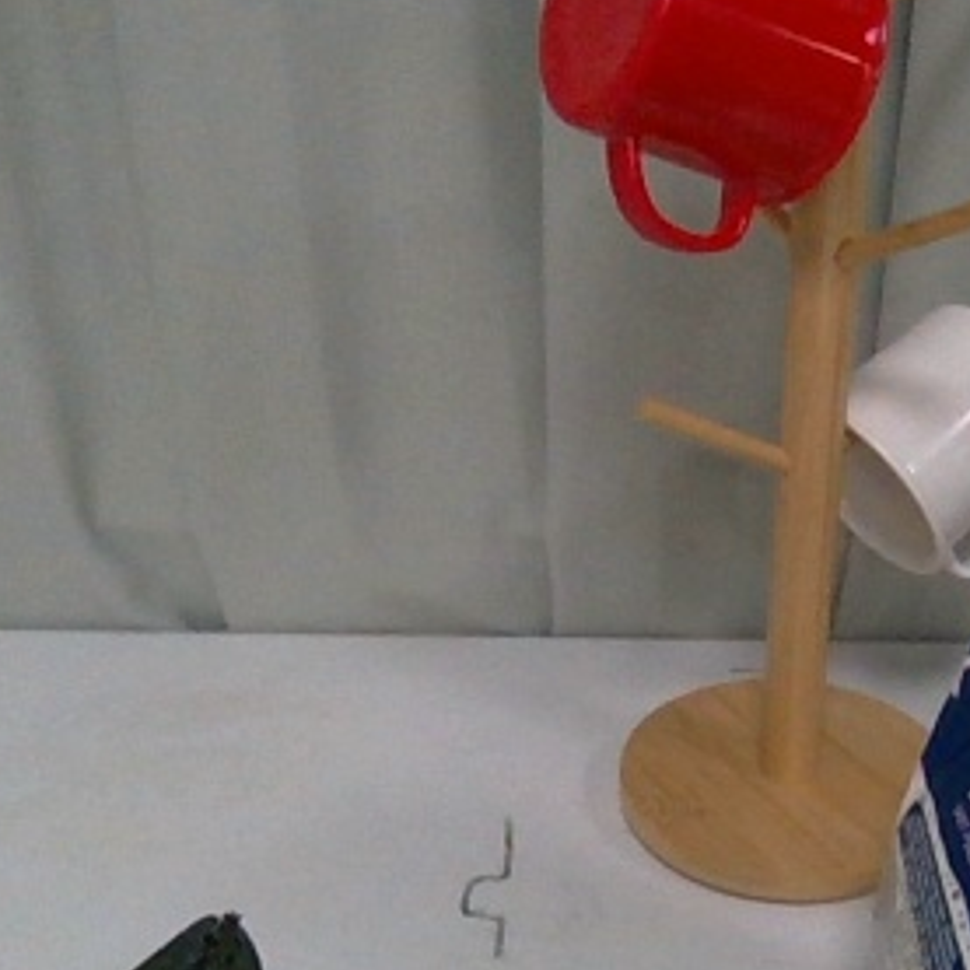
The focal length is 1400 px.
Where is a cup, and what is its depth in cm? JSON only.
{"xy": [716, 36], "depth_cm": 34.7}
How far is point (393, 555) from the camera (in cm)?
59.0
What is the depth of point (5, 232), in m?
0.503
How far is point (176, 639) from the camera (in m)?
0.620
